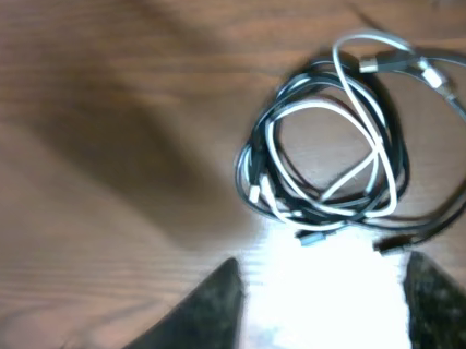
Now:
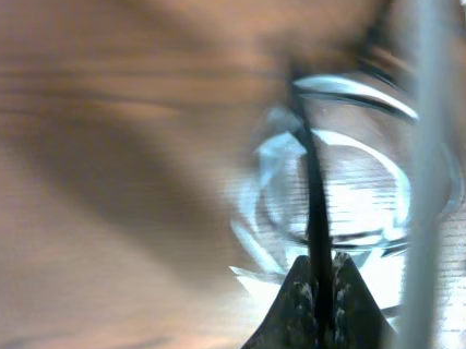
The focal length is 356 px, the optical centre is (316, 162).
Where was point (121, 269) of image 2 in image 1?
[122, 234]
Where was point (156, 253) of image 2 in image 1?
[155, 218]
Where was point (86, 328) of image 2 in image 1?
[82, 294]
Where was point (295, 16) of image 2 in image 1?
[281, 27]
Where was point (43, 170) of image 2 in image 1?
[63, 146]
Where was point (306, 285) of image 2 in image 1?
on the gripper
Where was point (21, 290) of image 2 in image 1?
[25, 258]
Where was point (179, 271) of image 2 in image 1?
[174, 233]
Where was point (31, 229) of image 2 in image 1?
[44, 199]
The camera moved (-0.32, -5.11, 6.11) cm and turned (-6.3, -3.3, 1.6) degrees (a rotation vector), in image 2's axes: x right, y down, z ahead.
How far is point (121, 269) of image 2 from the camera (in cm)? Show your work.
Same point in image 1: (122, 234)
Lens distortion: small
Corrected for the turn = (122, 234) rotated by (6.3, 3.3, -1.6) degrees = (152, 197)
Shift in y = 197 - 269 = -72 px
Pixels from centre = 197 - 162 = 35 px
Depth = (focal length * move down - pixels from centre * move ahead) / shift = (356 * (-5.11) - 35 * 6.11) / (-72) = (-1819.16 - 213.85) / (-72) = -2033.01 / (-72) = 28.2 cm
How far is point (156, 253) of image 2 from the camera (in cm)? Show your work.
Same point in image 1: (155, 218)
Lens distortion: small
Corrected for the turn = (155, 218) rotated by (6.3, 3.3, -1.6) degrees = (182, 182)
Shift in y = 182 - 253 = -71 px
Pixels from centre = 182 - 162 = 20 px
Depth = (focal length * move down - pixels from centre * move ahead) / shift = (356 * (-5.11) - 20 * 6.11) / (-71) = (-1819.16 - 122.2) / (-71) = -1941.36 / (-71) = 27.3 cm
